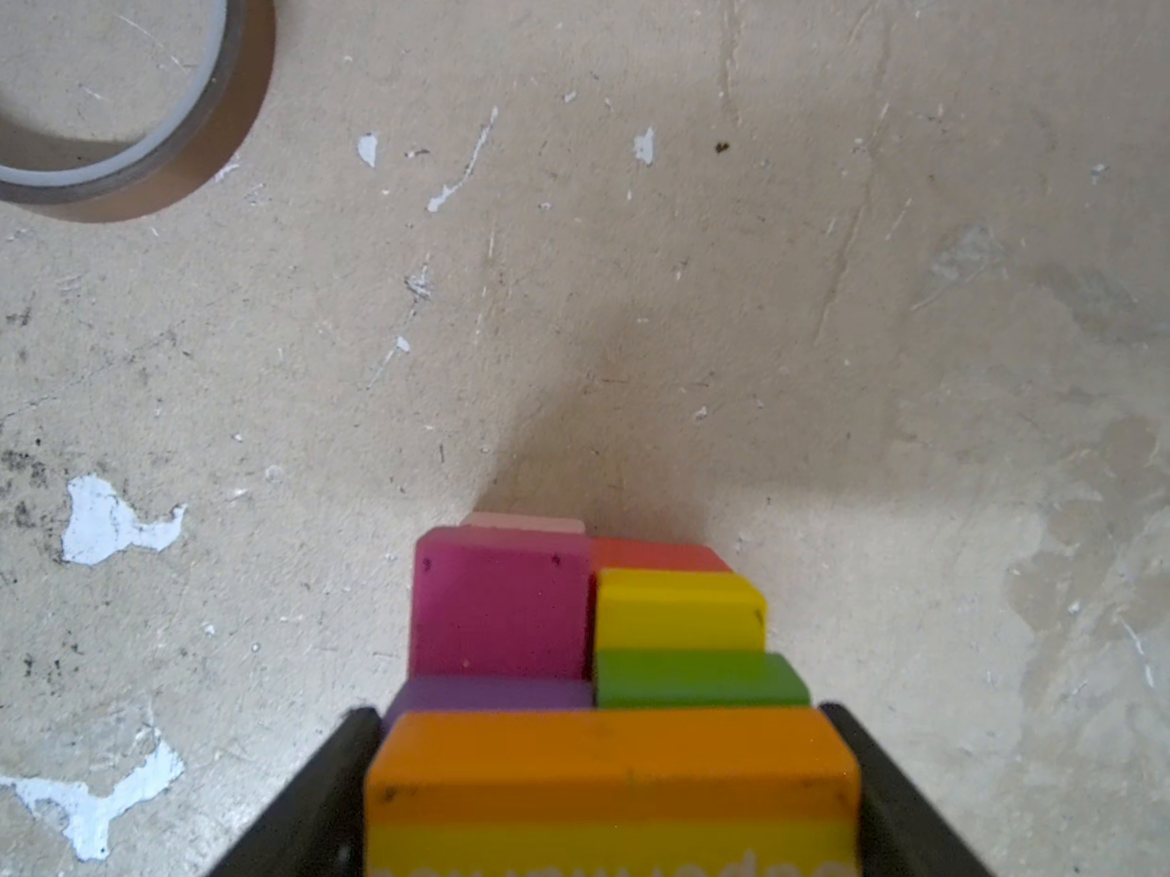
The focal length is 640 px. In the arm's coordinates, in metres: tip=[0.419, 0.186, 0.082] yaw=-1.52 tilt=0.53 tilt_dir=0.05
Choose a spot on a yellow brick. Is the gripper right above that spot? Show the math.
Yellow brick: pixel (656, 608)
Where the gripper would land: (587, 747)
Gap right in the picture ≈ 0.012 m
Gap up in the picture ≈ 0.017 m
Picture right, in the arm's axes = (cos(yaw), sin(yaw)) = (cos(-1.52), sin(-1.52)) = (0.051, -0.999)
Picture up, in the arm's axes = (-sin(yaw), cos(yaw)) = (0.999, 0.051)
Move = gap right × picture right + gap up × picture up = 0.012 × (0.051, -0.999) + 0.017 × (0.999, 0.051) = (0.018, -0.011) m
New position = tip + move = (0.419, 0.186) + (0.018, -0.011) = (0.437, 0.175) m
Length of the move = √(0.018² + (-0.011)²) = 0.021 m
Lined up (within 0.02 m)? 0.021 ≥ 0.02, so no
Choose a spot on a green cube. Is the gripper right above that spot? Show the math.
Green cube: pixel (706, 690)
Where the gripper would land: (587, 747)
Gap right in the picture ≈ 0.017 m
Gap up in the picture ≈ 0.009 m
Picture right, in the arm's axes = (cos(yaw), sin(yaw)) = (cos(-1.52), sin(-1.52)) = (0.051, -0.999)
Picture up, in the arm's axes = (-sin(yaw), cos(yaw)) = (0.999, 0.051)
Move = gap right × picture right + gap up × picture up = 0.017 × (0.051, -0.999) + 0.009 × (0.999, 0.051) = (0.010, -0.017) m
New position = tip + move = (0.419, 0.186) + (0.010, -0.017) = (0.429, 0.169) m
Length of the move = √(0.010² + (-0.017)²) = 0.01972 m
Lined up (within 0.02 m)? 0.01972 < 0.02, so yes
